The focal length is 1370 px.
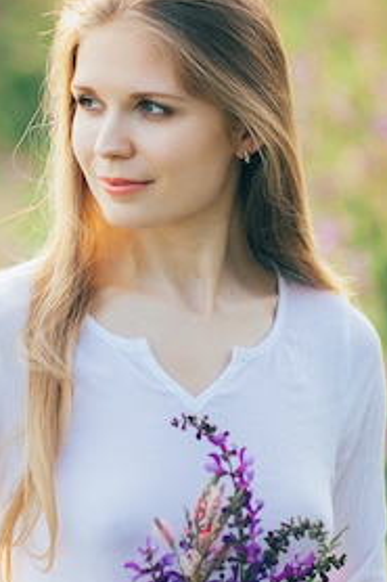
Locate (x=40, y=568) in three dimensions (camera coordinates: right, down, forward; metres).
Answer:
(-0.24, 0.44, 2.16)

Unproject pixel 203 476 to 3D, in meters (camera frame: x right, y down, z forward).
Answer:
(0.02, 0.29, 2.16)

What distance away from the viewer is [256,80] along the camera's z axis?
7.56ft

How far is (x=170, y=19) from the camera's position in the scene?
2195 mm

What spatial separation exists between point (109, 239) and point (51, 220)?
1.08 feet

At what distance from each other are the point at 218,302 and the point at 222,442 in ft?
1.72

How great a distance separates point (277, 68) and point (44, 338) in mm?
626

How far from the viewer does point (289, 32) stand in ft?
22.1

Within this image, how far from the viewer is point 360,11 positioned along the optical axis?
6696 millimetres

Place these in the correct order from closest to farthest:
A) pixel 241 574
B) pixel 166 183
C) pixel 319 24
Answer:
pixel 241 574 → pixel 166 183 → pixel 319 24

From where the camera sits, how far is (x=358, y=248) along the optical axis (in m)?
5.37

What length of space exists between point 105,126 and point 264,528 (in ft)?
2.25

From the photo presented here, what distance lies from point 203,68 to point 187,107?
0.07 metres

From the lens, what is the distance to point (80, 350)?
7.27ft

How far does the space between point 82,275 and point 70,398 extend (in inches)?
9.6

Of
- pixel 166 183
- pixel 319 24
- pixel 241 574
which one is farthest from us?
pixel 319 24

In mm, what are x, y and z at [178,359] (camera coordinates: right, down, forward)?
(-24, 112, 2259)

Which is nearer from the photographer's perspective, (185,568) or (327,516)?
(185,568)

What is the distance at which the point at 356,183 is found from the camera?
5633 mm

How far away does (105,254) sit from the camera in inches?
93.3

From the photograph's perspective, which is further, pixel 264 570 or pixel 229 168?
pixel 229 168

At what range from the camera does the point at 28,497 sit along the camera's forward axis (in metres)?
2.13
